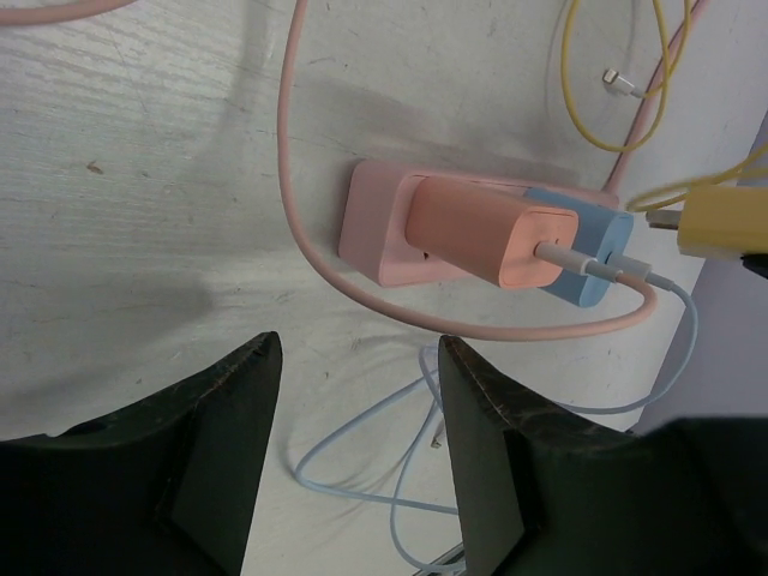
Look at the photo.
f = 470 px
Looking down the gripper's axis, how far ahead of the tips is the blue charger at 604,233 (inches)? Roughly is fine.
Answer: 2 in from the fingertips.
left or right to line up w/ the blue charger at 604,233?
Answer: Right!
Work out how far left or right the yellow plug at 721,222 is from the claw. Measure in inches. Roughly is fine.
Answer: From here, 6 in to the right.
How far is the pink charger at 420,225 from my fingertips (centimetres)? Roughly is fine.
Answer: The gap is 5 cm.
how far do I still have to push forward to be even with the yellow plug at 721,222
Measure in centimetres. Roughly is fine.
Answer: 6 cm in the pointing direction.
